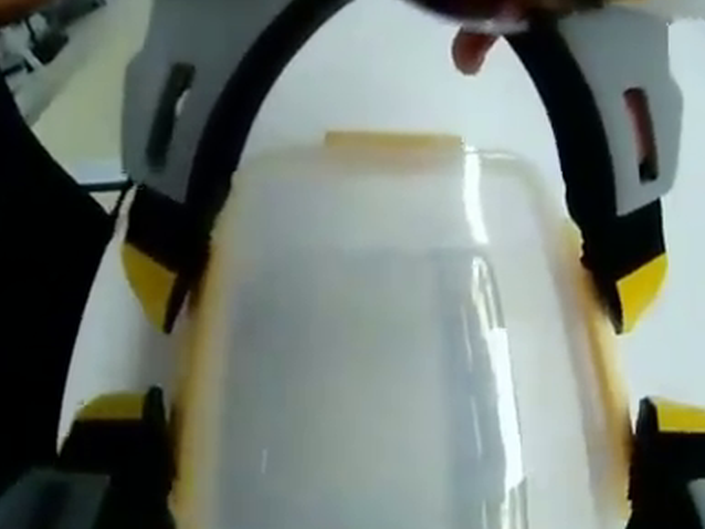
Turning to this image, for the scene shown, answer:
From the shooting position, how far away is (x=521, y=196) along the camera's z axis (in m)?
0.243

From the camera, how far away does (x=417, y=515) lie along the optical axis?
149 mm

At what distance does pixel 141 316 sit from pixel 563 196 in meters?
0.293

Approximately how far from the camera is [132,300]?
0.213 metres

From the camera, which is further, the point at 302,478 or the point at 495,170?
the point at 495,170

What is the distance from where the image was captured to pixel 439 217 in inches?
9.26

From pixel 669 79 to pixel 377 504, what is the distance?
0.630 feet

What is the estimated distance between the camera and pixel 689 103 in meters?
0.327

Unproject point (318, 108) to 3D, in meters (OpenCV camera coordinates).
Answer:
(-0.030, -0.128, 0.298)

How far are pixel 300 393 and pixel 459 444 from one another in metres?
0.081

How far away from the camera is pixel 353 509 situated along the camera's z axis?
152mm

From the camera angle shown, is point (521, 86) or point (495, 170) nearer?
point (495, 170)

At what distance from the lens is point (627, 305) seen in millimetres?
104

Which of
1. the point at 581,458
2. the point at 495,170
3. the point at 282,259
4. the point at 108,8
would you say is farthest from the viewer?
the point at 108,8

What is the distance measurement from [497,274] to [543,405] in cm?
8.1

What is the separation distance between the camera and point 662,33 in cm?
5.3

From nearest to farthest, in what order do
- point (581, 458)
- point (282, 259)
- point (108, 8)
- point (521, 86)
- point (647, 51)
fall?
point (647, 51), point (581, 458), point (282, 259), point (521, 86), point (108, 8)

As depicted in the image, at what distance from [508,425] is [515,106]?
0.266m

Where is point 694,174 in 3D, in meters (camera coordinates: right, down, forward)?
(0.332, -0.082, 0.257)

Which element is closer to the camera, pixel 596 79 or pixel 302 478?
pixel 596 79

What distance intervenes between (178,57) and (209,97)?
1.2cm

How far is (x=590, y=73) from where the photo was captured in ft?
0.203

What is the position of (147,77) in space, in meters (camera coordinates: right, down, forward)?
(-0.049, -0.041, 0.072)
